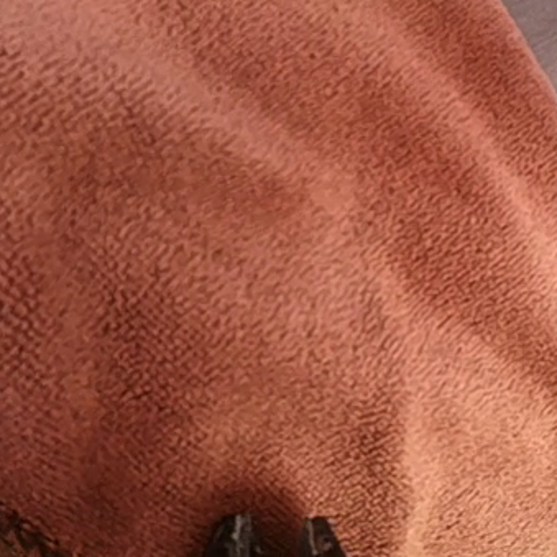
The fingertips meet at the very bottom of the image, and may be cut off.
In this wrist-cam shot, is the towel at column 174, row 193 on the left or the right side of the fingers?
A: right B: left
B
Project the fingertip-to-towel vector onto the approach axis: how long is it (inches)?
0.8 in
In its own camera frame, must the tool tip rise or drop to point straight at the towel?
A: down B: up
B
